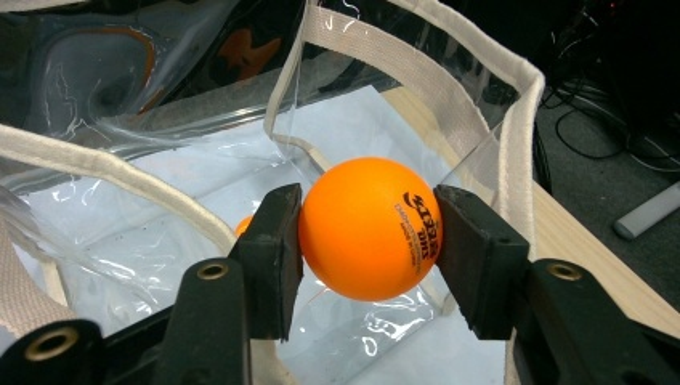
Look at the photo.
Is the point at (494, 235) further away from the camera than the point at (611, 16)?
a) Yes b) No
b)
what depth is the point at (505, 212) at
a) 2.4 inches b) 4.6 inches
b)
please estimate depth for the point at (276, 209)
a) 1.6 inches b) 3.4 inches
b)
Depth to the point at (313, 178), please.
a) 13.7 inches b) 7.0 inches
a)
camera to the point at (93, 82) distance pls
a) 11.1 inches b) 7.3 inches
b)
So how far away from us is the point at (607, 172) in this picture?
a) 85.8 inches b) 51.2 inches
b)
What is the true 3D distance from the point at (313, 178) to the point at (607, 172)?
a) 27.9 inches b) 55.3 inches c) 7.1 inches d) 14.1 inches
b)
